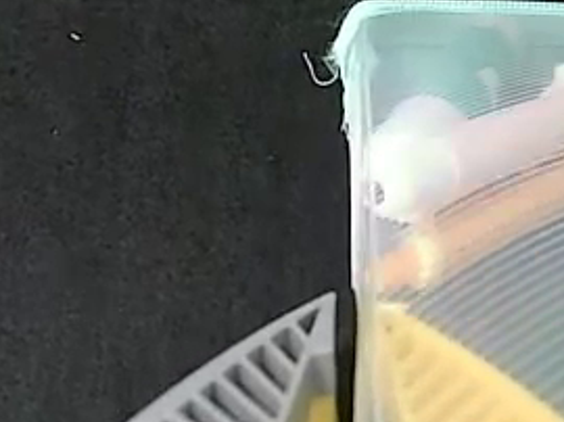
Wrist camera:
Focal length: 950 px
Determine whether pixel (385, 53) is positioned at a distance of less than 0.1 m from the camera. no
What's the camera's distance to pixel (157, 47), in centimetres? 24.0 cm
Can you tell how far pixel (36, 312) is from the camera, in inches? 10.2 in
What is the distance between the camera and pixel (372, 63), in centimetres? 22.8 cm
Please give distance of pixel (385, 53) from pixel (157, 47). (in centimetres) 5.7 cm
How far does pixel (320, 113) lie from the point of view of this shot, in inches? 9.4 in
